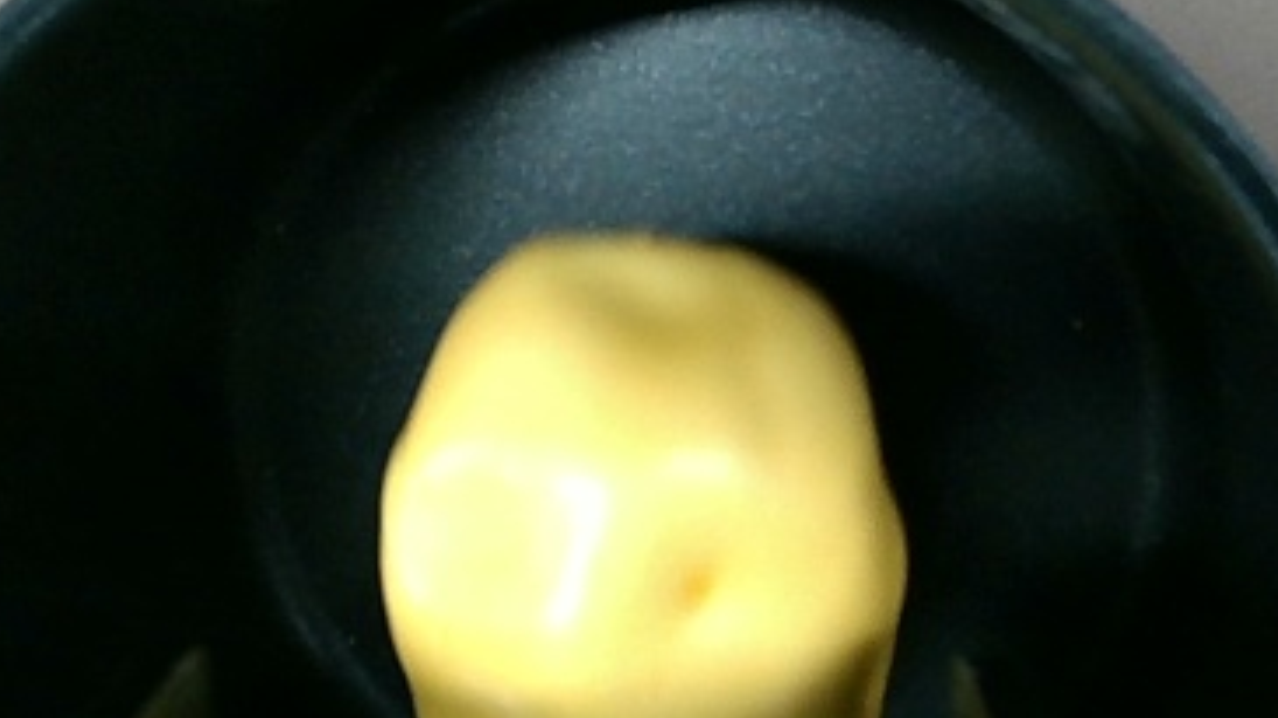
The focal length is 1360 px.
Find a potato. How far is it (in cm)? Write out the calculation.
Position in the image: (642, 579)
Endpoints: (395, 644), (902, 538)
Span in the image = √((902 - 395)² + (644 - 538)²) = 518 px
True span ≈ 5.7 cm
Depth = focal length · true span / span in the image = 1360 · 5.7 / 518 = 15.0 cm
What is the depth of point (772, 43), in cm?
20.0
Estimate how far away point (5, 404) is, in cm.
16.7
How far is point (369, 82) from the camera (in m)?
0.21
